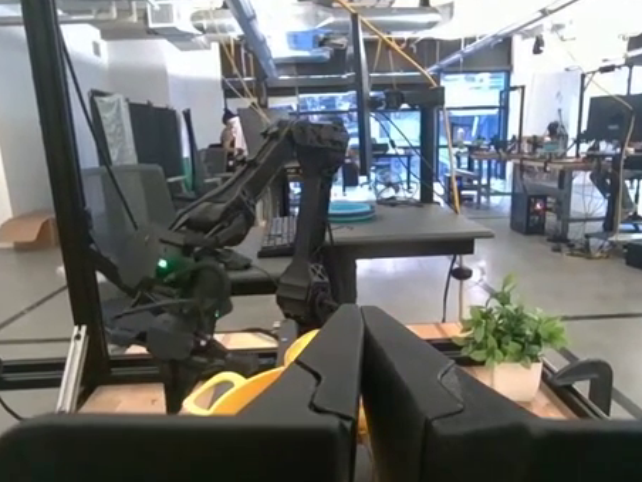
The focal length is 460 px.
Taking depth into account, pixel <632, 344> and pixel <385, 287> are 1.61m apart.
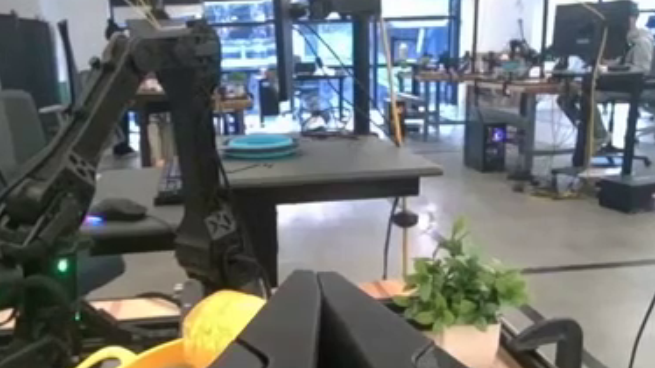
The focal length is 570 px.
Taking depth into account, pixel <538, 260> and pixel <366, 276> are 0.99m apart.
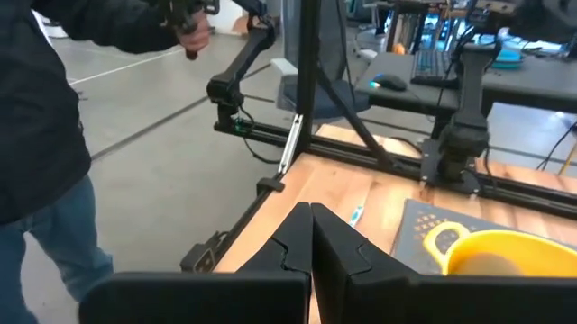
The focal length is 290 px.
Taking depth into account, pixel <422, 177> and pixel <487, 21> are 0.35m apart.
